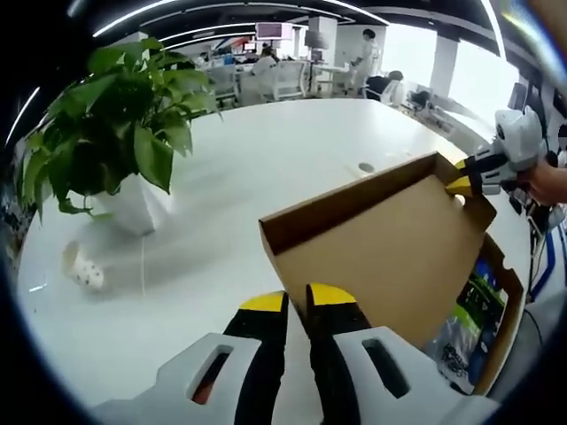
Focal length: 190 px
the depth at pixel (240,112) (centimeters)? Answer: The camera is 68.0 cm from pixel (240,112).
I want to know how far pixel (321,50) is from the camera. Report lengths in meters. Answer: It's 2.819 m away.
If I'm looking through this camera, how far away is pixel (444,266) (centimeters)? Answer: It's about 14.3 cm away.
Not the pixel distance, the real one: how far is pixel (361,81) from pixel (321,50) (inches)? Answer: About 43.8 in.
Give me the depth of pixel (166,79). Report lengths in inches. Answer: Approximately 7.2 in.
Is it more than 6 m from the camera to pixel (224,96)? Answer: Nope.
